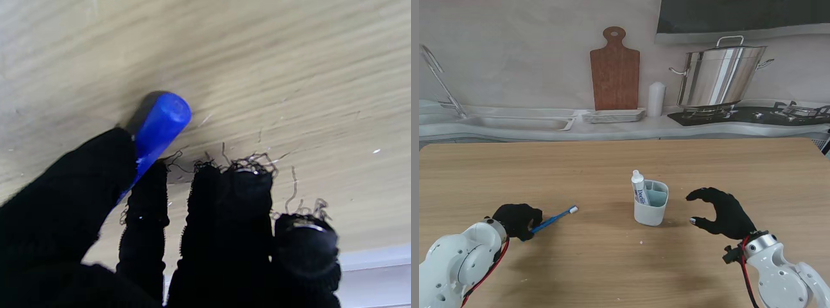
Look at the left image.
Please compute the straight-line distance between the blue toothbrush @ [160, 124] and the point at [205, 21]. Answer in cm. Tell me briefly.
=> Best guess: 3.7 cm.
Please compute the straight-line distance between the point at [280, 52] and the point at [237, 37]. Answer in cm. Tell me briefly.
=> Best guess: 1.6 cm.
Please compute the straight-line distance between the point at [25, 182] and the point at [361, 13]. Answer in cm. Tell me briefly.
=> Best guess: 17.1 cm.
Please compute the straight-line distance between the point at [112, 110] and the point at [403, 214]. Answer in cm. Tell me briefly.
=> Best guess: 31.0 cm.
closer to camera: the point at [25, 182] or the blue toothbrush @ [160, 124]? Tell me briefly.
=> Going with the blue toothbrush @ [160, 124].
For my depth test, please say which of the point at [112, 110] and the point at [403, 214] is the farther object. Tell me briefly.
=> The point at [403, 214], by depth.
